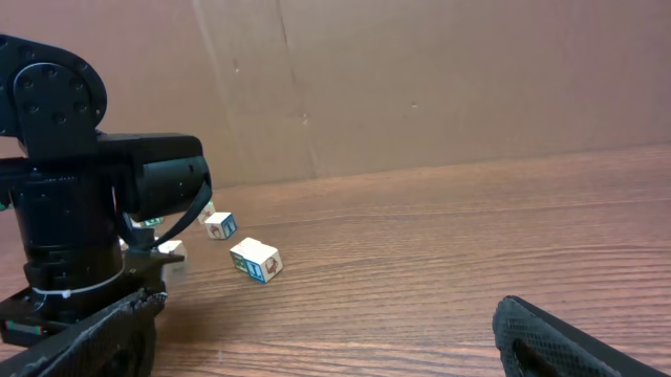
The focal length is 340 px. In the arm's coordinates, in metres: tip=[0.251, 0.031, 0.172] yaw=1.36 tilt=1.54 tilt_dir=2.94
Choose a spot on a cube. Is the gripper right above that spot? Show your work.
Cube: at (220, 223)
Going straight down, the gripper lands: below the picture
Error right in the picture ≈ -0.201 m
Error up in the picture ≈ 0.356 m
Picture right, in the arm's axes = (cos(yaw), sin(yaw)) = (cos(1.36), sin(1.36)) = (0.209, 0.978)
Picture up, in the arm's axes = (-sin(yaw), cos(yaw)) = (-0.978, 0.209)
Move = error right × picture right + error up × picture up = -0.201 × (0.209, 0.978) + 0.356 × (-0.978, 0.209) = (-0.390, -0.122) m
New position = tip + move = (0.251, 0.031) + (-0.390, -0.122) = (-0.139, -0.091) m
Length of the move = √((-0.390)² + (-0.122)²) = 0.409 m
Lined up (within 0.02 m)? 0.409 ≥ 0.02, so no
